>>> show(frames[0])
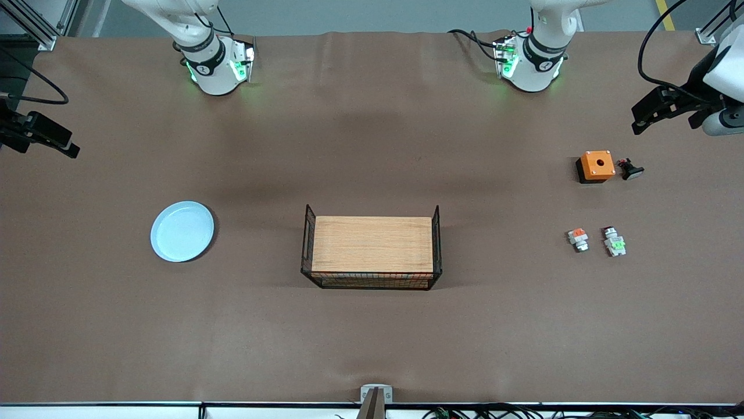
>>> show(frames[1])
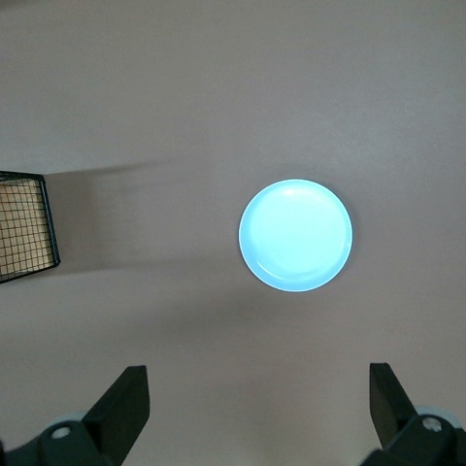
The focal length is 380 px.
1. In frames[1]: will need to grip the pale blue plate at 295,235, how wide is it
about 18.6 centimeters
